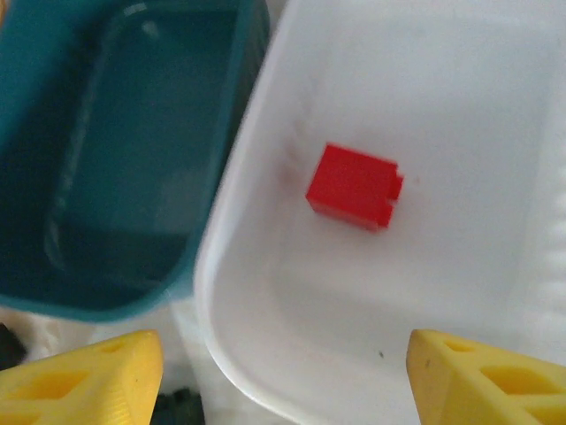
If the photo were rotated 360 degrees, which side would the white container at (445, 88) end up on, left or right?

Right.

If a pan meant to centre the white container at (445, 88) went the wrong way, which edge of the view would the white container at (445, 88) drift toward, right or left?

Right.

